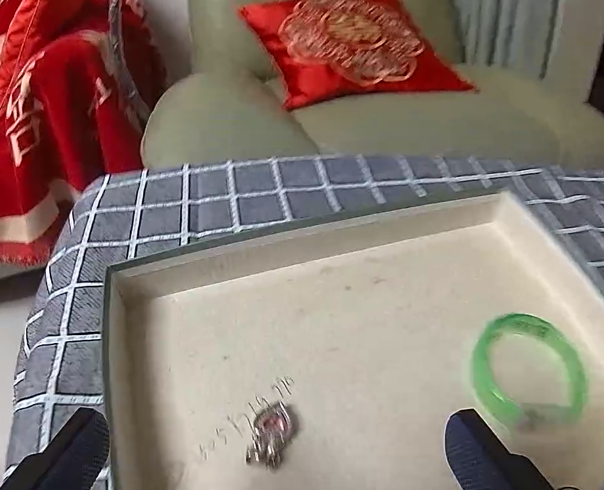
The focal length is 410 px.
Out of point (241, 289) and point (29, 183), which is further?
point (29, 183)

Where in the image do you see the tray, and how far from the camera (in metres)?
(337,273), 0.256 metres

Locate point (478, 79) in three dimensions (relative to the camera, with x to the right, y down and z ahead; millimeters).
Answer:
(428, -412, 863)

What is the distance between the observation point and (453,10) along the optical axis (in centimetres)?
107.8

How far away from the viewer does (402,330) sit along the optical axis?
22.3cm

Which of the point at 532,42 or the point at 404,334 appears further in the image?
the point at 532,42

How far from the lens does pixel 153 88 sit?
1.160 meters

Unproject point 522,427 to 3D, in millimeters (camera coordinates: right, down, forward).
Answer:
(118, 91, 175)

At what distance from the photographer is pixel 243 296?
0.241 metres

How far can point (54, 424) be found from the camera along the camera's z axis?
0.559ft

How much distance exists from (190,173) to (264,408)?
0.768 ft

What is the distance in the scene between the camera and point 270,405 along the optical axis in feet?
0.612

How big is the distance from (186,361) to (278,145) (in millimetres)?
406

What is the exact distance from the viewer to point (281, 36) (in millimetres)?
802

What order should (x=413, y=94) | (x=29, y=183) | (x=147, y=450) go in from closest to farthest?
(x=147, y=450) → (x=29, y=183) → (x=413, y=94)

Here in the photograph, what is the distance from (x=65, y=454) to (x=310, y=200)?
0.273 m

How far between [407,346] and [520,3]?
1.141m

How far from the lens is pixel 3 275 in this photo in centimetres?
79.6
